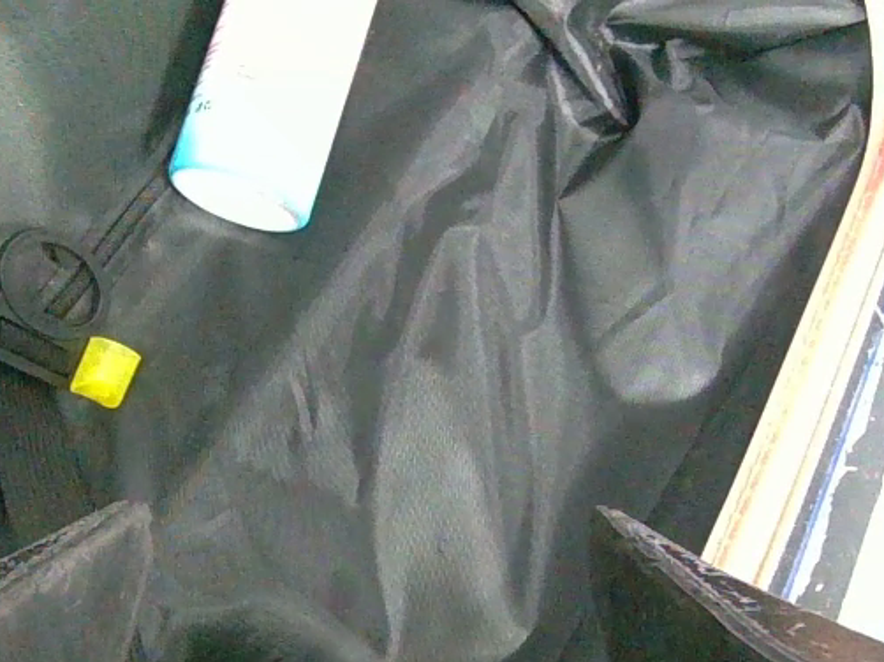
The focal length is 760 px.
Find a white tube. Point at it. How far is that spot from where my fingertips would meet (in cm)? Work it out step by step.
Where the fingertips would meet: at (366, 516), depth ≈ 14.9 cm
White tube: at (287, 43), depth ≈ 22.6 cm
Forward = object depth - fingertip depth = 22.6 - 14.9 = 7.7 cm
Right of the fingertips ≈ -2.7 cm
Down from the fingertips ≈ -13.2 cm
Distance = √(forward² + right² + down²) = √(7.7² + (-2.7)² + (-13.2)²) = 15.5 cm
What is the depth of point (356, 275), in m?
0.260
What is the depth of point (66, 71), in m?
0.219
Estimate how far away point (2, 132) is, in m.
0.210
